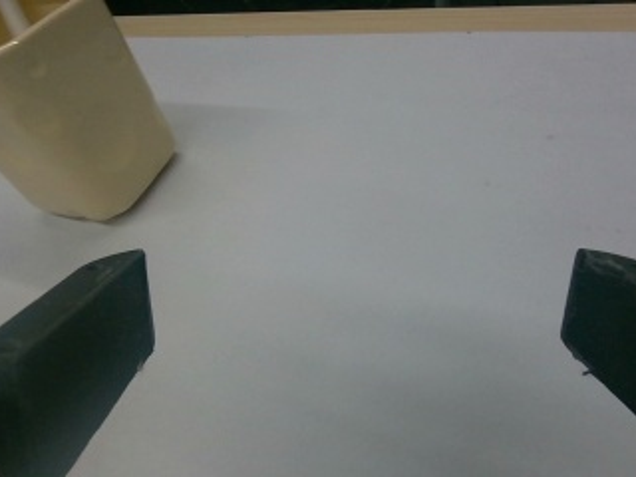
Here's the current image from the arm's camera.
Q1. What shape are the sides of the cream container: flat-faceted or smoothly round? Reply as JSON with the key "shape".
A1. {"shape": "flat-faceted"}

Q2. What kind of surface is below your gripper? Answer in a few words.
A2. A plain white tabletop

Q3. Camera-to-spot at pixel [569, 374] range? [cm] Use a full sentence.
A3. From the viewpoint of this photo, the spot at pixel [569, 374] is 16.5 centimeters away.

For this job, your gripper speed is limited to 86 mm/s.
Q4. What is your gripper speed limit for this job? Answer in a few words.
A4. 86 mm/s

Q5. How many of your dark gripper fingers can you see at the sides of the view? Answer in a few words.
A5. Two

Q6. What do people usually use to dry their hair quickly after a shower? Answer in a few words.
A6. A hair dryer

